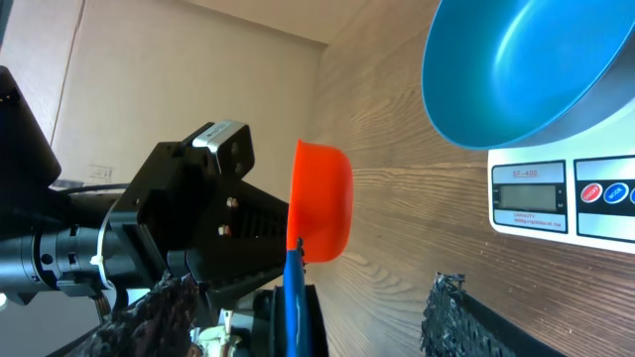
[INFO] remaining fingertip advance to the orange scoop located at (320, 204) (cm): 5
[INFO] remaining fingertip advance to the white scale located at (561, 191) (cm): 15
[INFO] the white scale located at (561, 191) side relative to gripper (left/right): right
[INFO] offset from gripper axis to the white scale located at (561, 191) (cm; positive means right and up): [19, -4]
